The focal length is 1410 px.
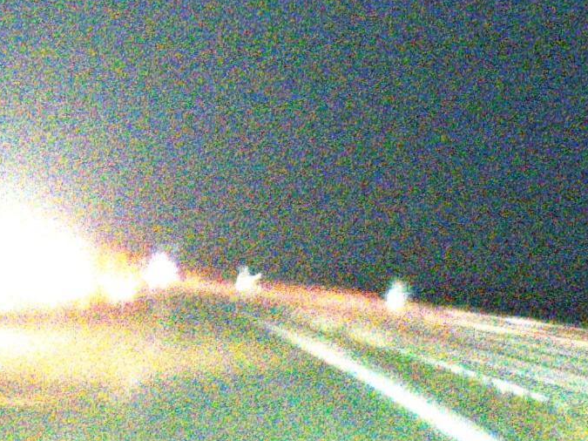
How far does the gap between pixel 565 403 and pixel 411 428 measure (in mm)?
1769

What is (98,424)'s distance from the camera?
1436 cm

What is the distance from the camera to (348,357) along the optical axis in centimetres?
2595

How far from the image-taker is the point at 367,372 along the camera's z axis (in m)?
23.0

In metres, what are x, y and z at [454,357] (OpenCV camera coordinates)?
(2.46, 2.01, 21.59)

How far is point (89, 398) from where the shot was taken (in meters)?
17.0

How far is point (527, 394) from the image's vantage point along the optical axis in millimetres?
16546

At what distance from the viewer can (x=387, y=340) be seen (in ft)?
93.3

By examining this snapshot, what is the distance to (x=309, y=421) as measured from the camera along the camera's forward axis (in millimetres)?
15184

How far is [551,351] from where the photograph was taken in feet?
48.5

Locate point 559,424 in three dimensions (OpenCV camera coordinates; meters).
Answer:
(2.68, 1.97, 14.24)

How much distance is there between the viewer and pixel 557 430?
43.4ft

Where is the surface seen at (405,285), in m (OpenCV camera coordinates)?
(2.07, 1.15, 26.19)

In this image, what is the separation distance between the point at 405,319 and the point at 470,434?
39.1 ft

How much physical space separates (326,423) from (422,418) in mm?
1420
